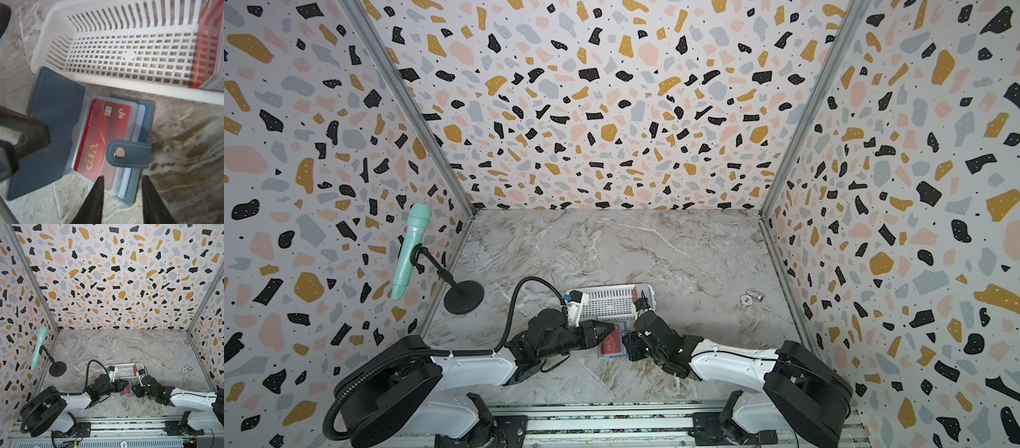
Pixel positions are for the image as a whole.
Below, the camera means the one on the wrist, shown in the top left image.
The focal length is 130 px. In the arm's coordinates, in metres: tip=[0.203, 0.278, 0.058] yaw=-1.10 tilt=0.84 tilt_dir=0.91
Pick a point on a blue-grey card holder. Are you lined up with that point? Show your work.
Blue-grey card holder: pixel (54, 108)
Where the gripper would land, going straight down: (137, 173)
Offset right in the image ≈ -0.064 m
Offset up in the image ≈ 0.059 m
Image right, in the arm's axes = (cos(yaw), sin(yaw)) = (cos(-1.10), sin(-1.10)) = (0.454, -0.891)
Image up, in the arm's axes = (-sin(yaw), cos(yaw)) = (0.891, 0.454)
Move = offset right · image right + offset up · image up = -0.064 · (0.454, -0.891) + 0.059 · (0.891, 0.454) = (0.024, 0.084) m
Goal = tip + move = (0.203, 0.278) + (0.024, 0.084) = (0.227, 0.362) m
Length of the move = √(0.024² + 0.084²) = 0.087 m
Lined up (within 0.02 m)? 0.087 ≥ 0.02, so no
